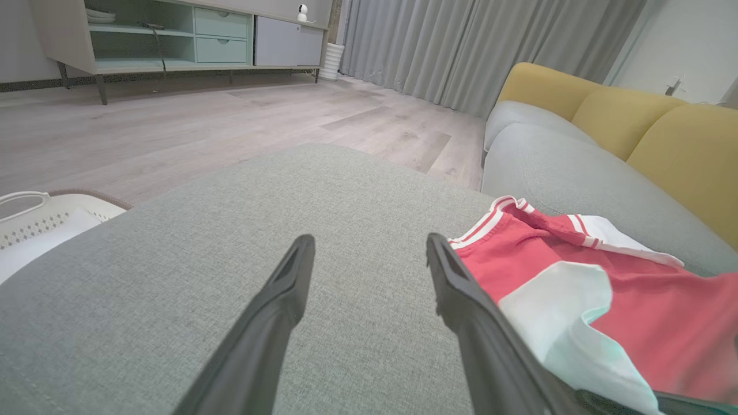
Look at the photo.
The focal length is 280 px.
Q: Relative to the camera, is point (x=614, y=291) farther off than point (x=128, y=371)?
[A] Yes
[B] No
A: A
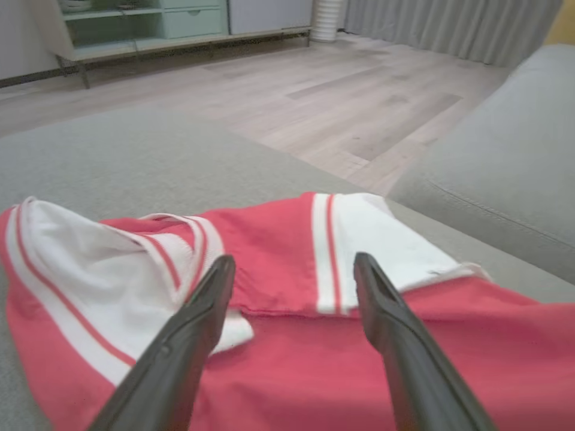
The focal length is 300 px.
Q: Relative to the camera, is point (x=406, y=152) farther off than point (x=451, y=81)?
[A] No
[B] Yes
A: A
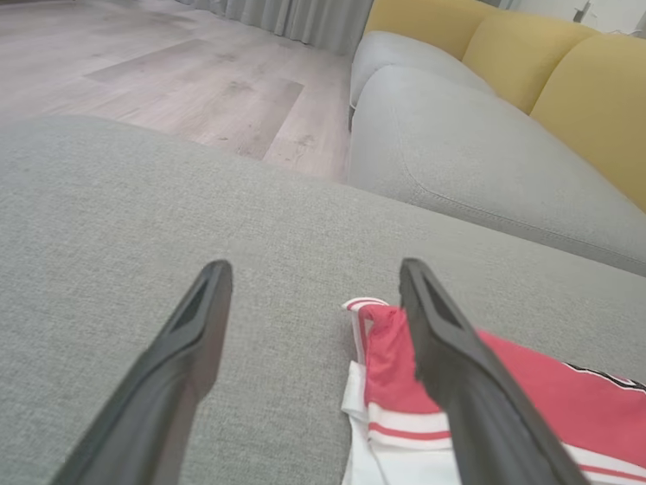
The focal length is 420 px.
Q: Relative to the camera, is point (x=83, y=384) farther off than point (x=511, y=82)?
[A] Yes
[B] No
A: B
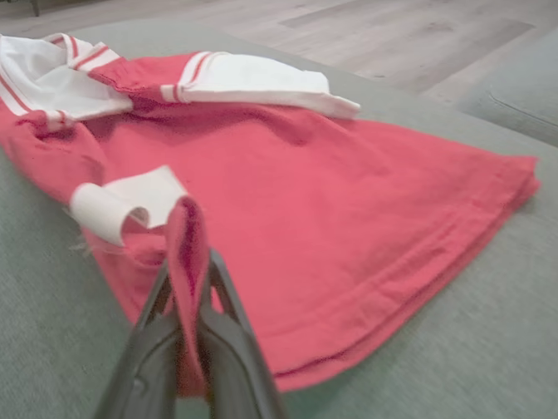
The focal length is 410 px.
Q: Relative to the camera, is point (x=416, y=17) farther off than point (x=554, y=172)?
[A] Yes
[B] No
A: A
